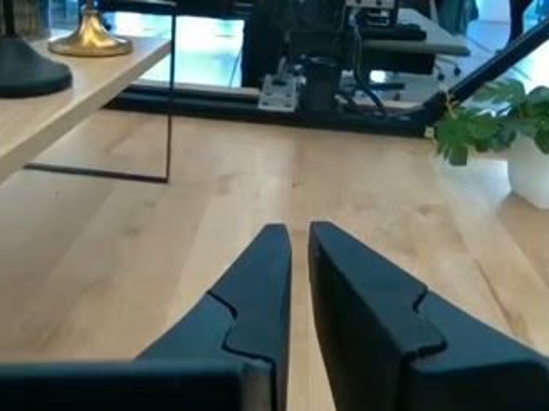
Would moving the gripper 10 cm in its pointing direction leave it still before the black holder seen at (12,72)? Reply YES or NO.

YES

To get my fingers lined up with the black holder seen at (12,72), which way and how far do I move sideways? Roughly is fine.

Left 14 cm

